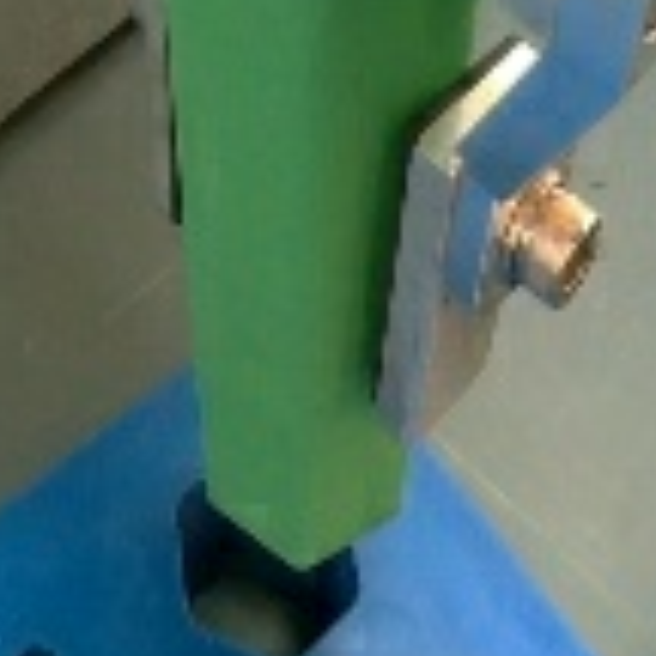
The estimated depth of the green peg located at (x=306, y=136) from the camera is 11.4 cm.
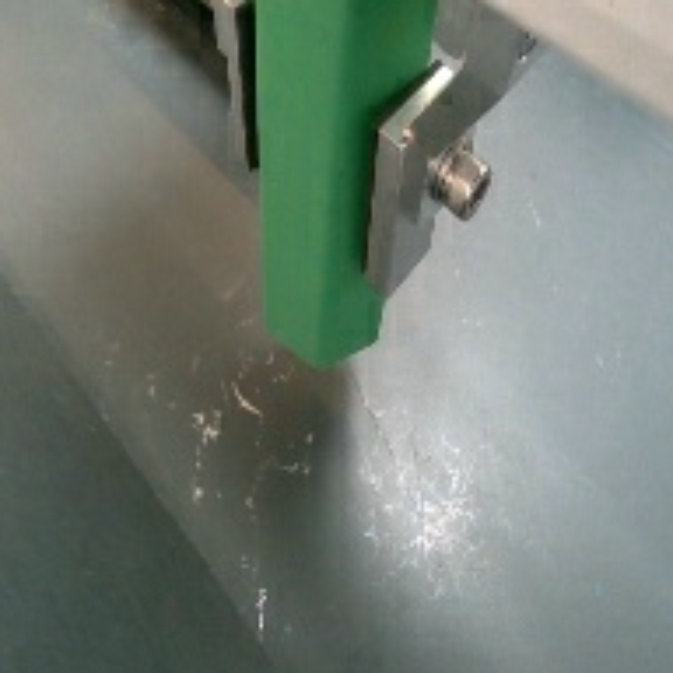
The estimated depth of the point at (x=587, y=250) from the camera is 23.6 cm.
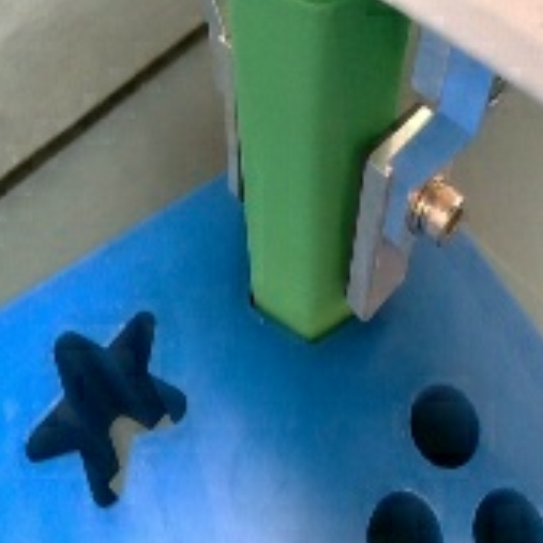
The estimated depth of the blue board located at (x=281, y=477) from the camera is 13.1 cm.
